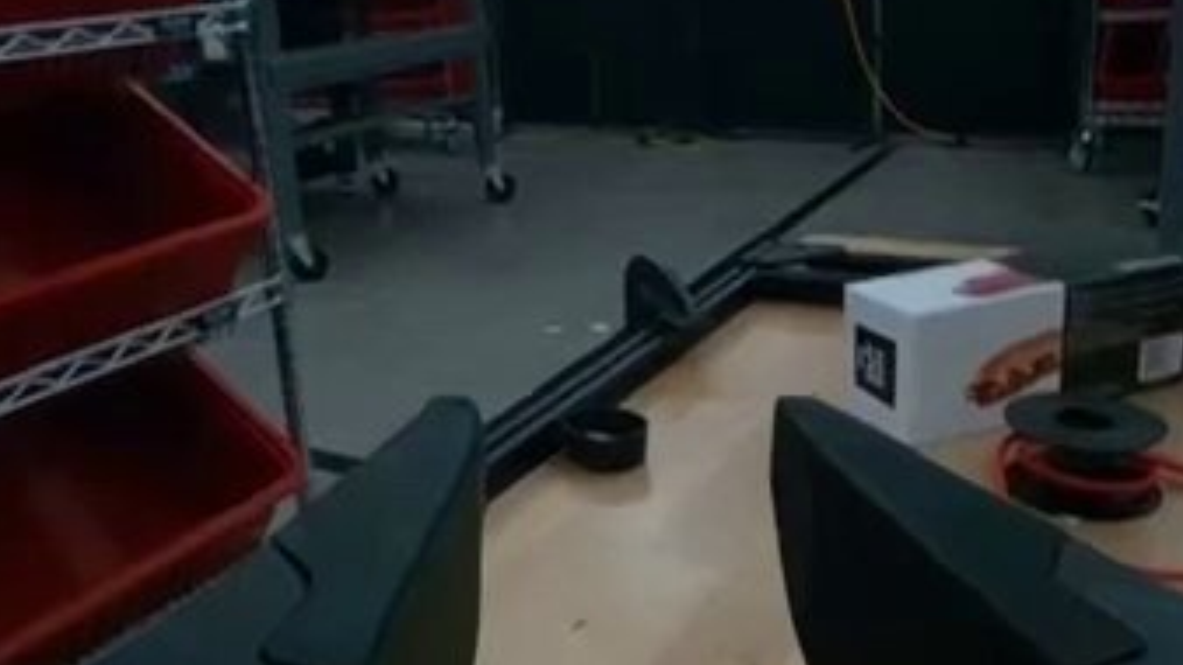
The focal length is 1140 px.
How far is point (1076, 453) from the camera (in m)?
0.480
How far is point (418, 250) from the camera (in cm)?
368.7
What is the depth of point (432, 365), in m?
2.701
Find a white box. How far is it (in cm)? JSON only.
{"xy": [957, 327], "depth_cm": 55.4}
